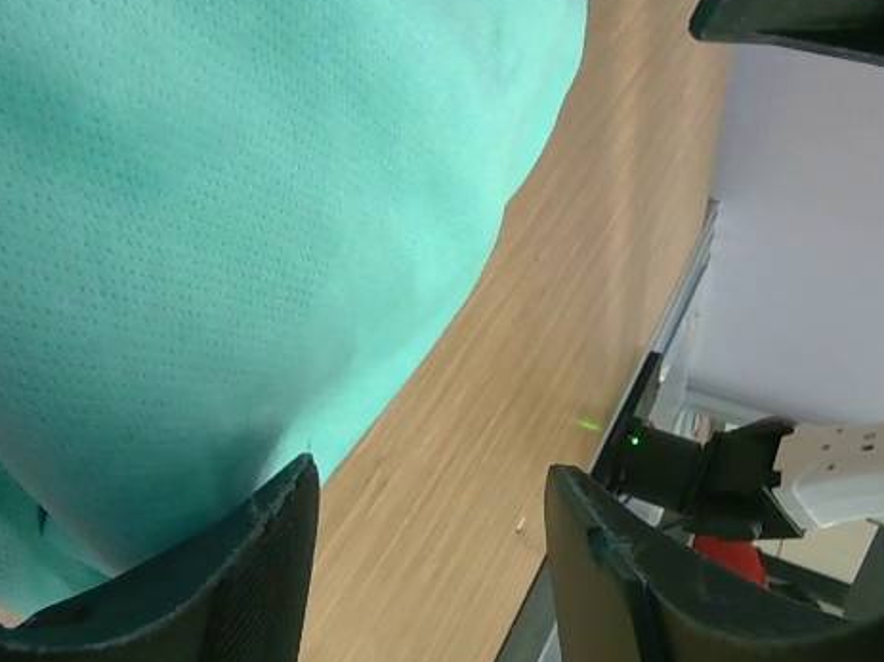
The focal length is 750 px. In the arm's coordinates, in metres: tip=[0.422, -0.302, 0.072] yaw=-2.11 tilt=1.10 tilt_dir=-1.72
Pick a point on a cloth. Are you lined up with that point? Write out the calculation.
Cloth: pixel (180, 166)
Where the gripper would land if it went straight down: (339, 431)
Error right in the picture ≈ -0.034 m
Error up in the picture ≈ 0.065 m
Picture right, in the arm's axes = (cos(yaw), sin(yaw)) = (cos(-2.11), sin(-2.11)) = (-0.513, -0.858)
Picture up, in the arm's axes = (-sin(yaw), cos(yaw)) = (0.858, -0.513)
Move = error right · picture right + error up · picture up = -0.034 · (-0.513, -0.858) + 0.065 · (0.858, -0.513) = (0.073, -0.004) m
New position = tip + move = (0.422, -0.302) + (0.073, -0.004) = (0.495, -0.306) m
Distance to move = √(0.073² + (-0.004)²) = 0.073 m
Lined up (within 0.02 m)? 0.073 ≥ 0.02, so no
